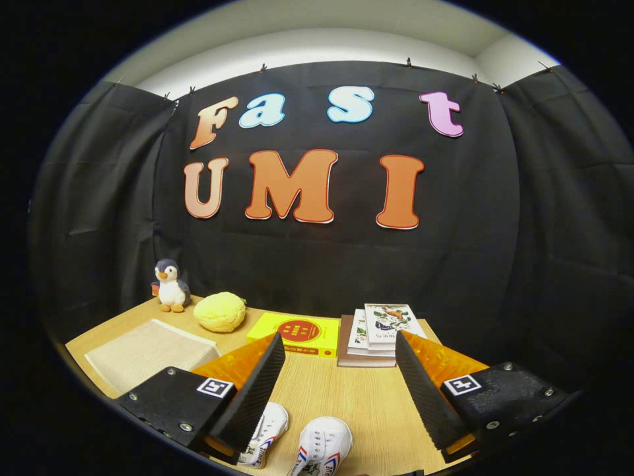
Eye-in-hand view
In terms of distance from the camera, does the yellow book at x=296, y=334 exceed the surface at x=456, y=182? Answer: No.
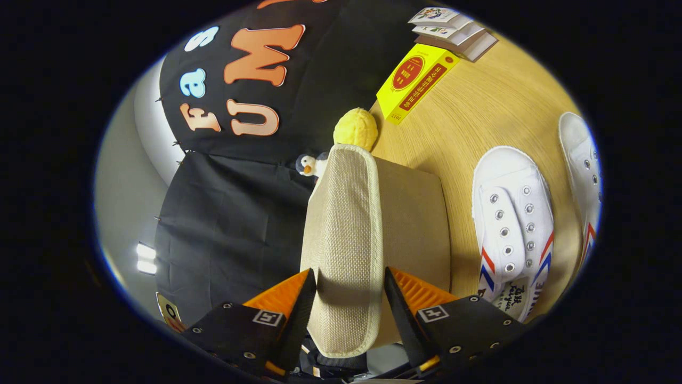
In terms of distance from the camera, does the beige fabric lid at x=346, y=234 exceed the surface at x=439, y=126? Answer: No.
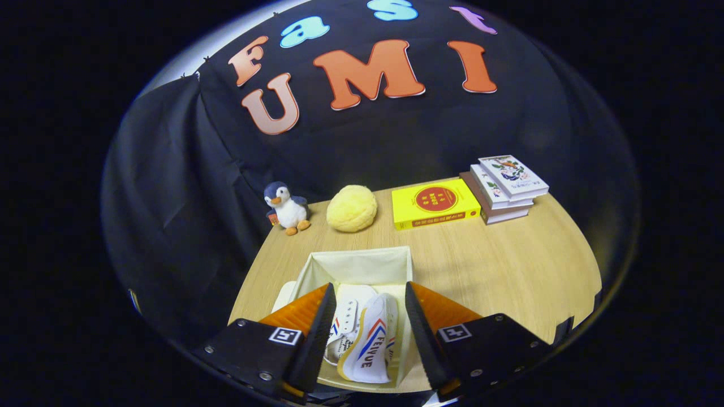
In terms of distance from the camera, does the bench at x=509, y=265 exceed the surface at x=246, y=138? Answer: No.
